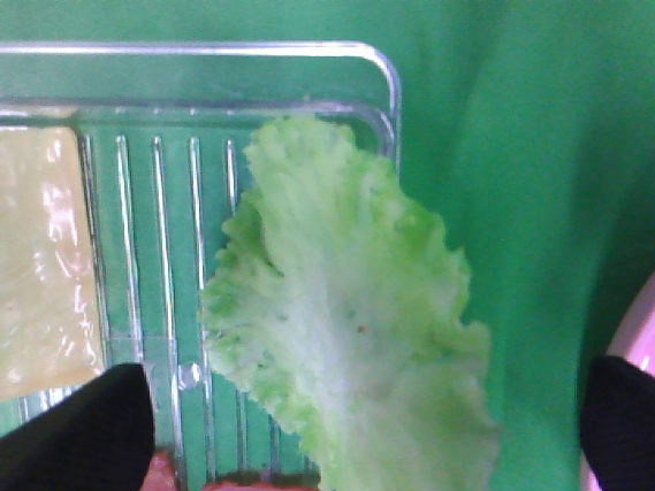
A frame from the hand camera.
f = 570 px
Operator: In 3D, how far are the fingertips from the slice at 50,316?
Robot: The separation between the fingertips and the slice at 50,316 measures 0.114 metres.
